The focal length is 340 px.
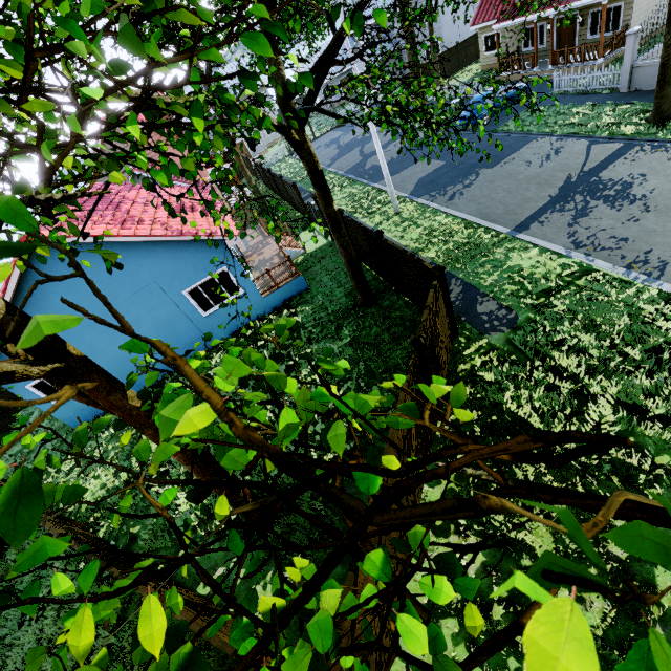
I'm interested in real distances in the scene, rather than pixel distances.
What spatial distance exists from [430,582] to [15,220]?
1455 millimetres

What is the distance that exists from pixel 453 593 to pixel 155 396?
5.41ft

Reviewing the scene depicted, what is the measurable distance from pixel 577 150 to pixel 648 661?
1967 cm

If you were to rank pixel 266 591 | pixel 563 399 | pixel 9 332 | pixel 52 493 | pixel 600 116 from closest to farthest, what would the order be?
pixel 9 332, pixel 52 493, pixel 266 591, pixel 563 399, pixel 600 116

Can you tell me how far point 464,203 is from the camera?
15562 millimetres

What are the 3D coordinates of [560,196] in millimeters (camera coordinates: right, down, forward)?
(8777, -5422, 13094)

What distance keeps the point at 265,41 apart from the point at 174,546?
1092cm

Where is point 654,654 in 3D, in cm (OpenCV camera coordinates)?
(42, 42, 44)

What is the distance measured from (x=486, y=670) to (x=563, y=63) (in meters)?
29.7

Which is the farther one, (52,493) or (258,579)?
(258,579)

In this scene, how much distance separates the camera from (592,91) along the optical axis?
59.4 feet

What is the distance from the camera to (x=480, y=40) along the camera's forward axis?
92.3 ft

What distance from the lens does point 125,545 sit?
9539 mm

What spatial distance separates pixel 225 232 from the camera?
17.2 ft

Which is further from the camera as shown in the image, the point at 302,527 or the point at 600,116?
the point at 600,116

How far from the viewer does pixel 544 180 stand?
14.3 metres

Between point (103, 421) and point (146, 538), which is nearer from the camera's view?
point (103, 421)

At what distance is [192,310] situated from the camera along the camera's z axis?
13930 millimetres

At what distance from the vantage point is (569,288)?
986cm

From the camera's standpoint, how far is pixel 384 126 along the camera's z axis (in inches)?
243

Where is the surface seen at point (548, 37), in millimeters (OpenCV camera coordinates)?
(14368, -20087, 22594)

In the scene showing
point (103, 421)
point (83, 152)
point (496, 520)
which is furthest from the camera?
point (496, 520)

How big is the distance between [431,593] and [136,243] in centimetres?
1379
